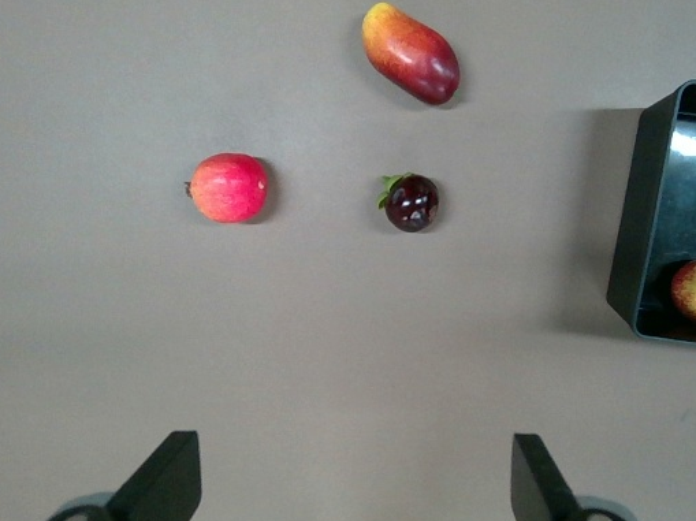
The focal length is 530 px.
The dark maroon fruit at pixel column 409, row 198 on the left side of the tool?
no
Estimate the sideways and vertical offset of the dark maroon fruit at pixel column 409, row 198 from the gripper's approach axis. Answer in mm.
31 to the right, then 91 up
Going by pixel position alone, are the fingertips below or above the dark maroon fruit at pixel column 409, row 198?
below
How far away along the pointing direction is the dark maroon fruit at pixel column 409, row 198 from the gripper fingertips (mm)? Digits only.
393
